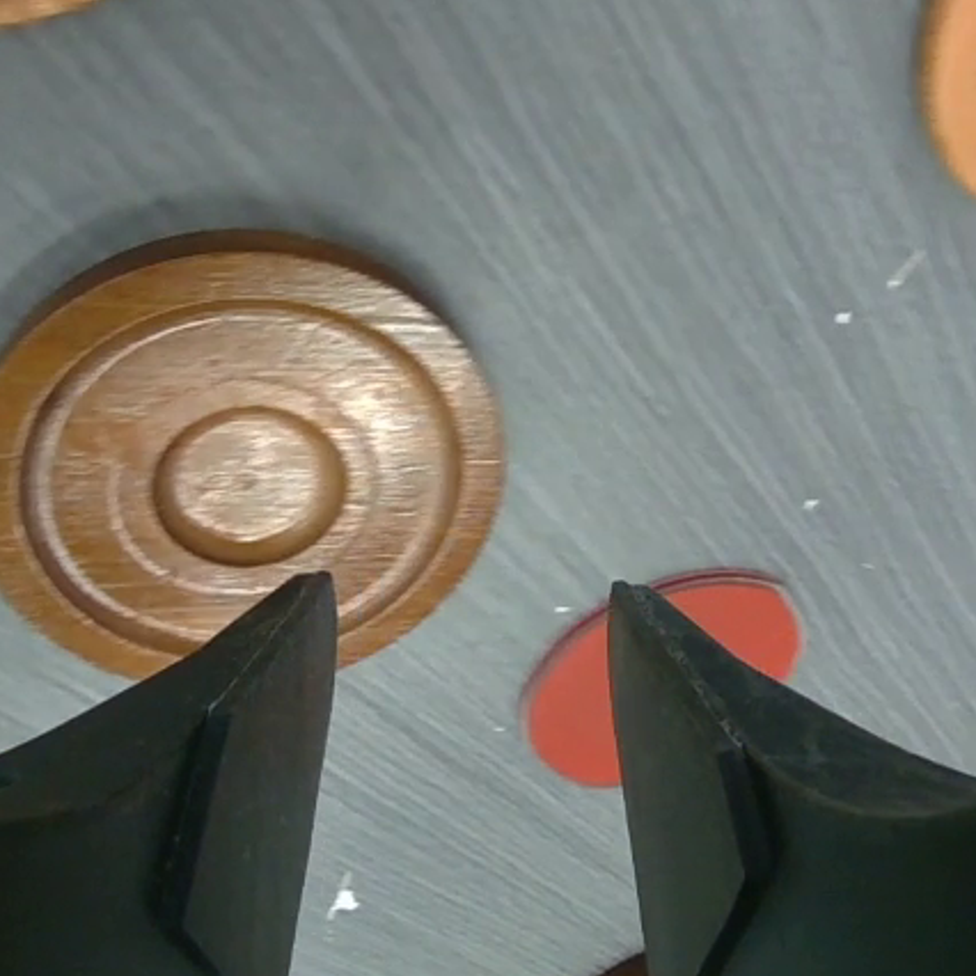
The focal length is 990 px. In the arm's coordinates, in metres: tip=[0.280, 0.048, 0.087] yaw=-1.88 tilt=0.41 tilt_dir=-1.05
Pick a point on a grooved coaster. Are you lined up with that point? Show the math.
Grooved coaster: pixel (234, 452)
Where the gripper would land: (375, 397)
Gap right in the picture ≈ -0.029 m
Gap up in the picture ≈ -0.010 m
Picture right, in the arm's axes = (cos(yaw), sin(yaw)) = (cos(-1.88), sin(-1.88)) = (-0.304, -0.953)
Picture up, in the arm's axes = (-sin(yaw), cos(yaw)) = (0.953, -0.304)
Move = gap right × picture right + gap up × picture up = -0.029 × (-0.304, -0.953) + (-0.010) × (0.953, -0.304) = (-0.001, 0.031) m
Target = tip + move = (0.280, 0.048) + (-0.001, 0.031) = (0.279, 0.079) m
Length of the move = √((-0.001)² + 0.031²) = 0.031 m
Lined up (within 0.02 m)? 0.031 ≥ 0.02, so no
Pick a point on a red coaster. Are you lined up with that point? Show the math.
Red coaster: pixel (578, 715)
Where the gripper would land: (375, 397)
Gap right in the picture ≈ 0.055 m
Gap up in the picture ≈ -0.118 m
Picture right, in the arm's axes = (cos(yaw), sin(yaw)) = (cos(-1.88), sin(-1.88)) = (-0.304, -0.953)
Picture up, in the arm's axes = (-sin(yaw), cos(yaw)) = (0.953, -0.304)
Move = gap right × picture right + gap up × picture up = 0.055 × (-0.304, -0.953) + (-0.118) × (0.953, -0.304) = (-0.129, -0.017) m
Target = tip + move = (0.280, 0.048) + (-0.129, -0.017) = (0.151, 0.031) m
Length of the move = √((-0.129)² + (-0.017)²) = 0.130 m
Lined up (within 0.02 m)? 0.130 ≥ 0.02, so no
